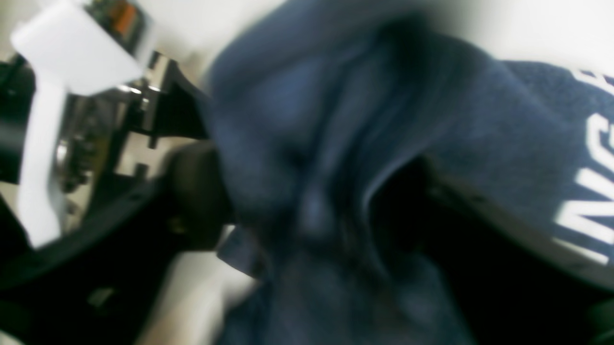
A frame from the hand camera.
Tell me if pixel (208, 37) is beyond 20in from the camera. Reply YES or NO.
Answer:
NO
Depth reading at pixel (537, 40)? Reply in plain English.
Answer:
Around 7.0in.
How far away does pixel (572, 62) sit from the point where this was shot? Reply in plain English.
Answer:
It's 6.7in away.
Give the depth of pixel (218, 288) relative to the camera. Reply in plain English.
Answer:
Pixel (218, 288) sits about 8.5in away.
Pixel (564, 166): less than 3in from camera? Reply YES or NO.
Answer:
NO
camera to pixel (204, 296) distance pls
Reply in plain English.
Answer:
8.6in.
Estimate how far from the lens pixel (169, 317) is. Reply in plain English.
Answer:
8.8in from the camera.
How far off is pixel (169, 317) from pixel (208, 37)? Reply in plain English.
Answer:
I get 9.7in.
